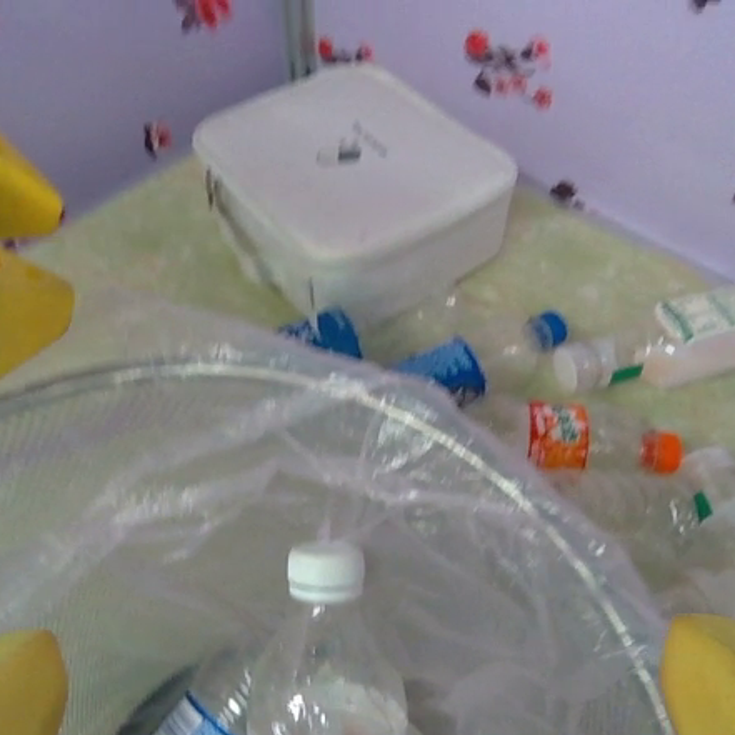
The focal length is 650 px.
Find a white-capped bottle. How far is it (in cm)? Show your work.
Location: (329, 712)
Endpoints: (255, 670), (395, 670)
Size in the image = 395 - 255 = 140 px
Real size ~ 5.8 cm
Depth = focal length * real size / size in the image = 650 * 5.8 / 140 = 26.9 cm
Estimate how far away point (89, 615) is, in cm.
27.2
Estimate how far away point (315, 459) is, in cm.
22.0
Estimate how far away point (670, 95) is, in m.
0.575
